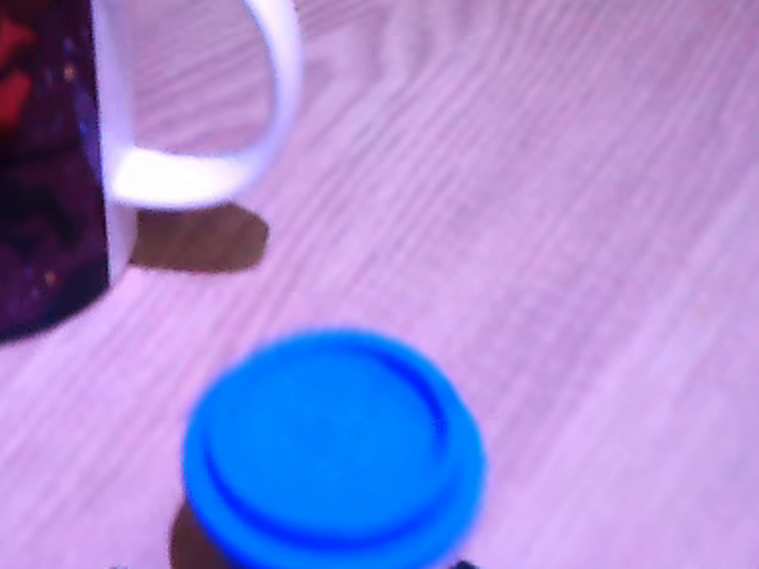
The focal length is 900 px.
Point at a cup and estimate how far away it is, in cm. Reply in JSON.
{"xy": [334, 448], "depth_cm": 10.6}
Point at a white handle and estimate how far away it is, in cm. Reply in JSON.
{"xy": [152, 178], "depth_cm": 16.9}
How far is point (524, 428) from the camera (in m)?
0.16
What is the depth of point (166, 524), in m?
0.15
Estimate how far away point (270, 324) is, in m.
0.18
